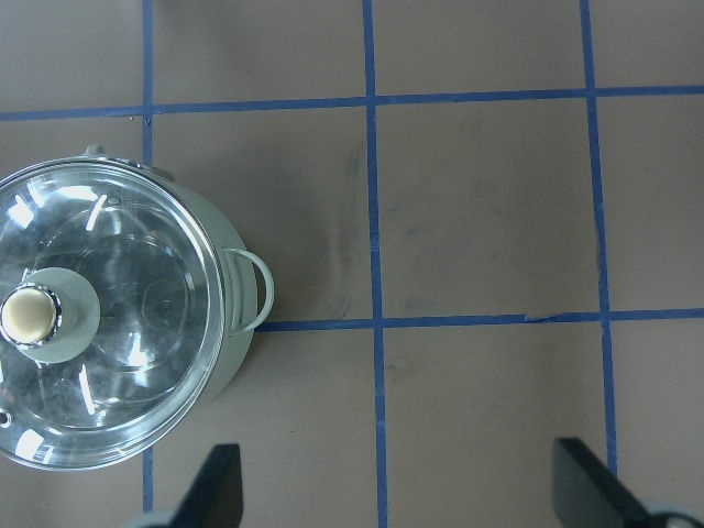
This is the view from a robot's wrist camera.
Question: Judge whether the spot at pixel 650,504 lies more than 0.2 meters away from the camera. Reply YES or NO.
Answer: YES

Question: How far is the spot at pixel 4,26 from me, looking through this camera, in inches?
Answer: 21.8 inches

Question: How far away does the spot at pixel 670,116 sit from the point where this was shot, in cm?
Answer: 53.9 centimeters

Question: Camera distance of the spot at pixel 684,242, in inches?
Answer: 20.9 inches

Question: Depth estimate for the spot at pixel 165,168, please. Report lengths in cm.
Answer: 54.3 centimeters

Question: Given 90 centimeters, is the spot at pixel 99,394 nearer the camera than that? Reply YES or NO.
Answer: YES

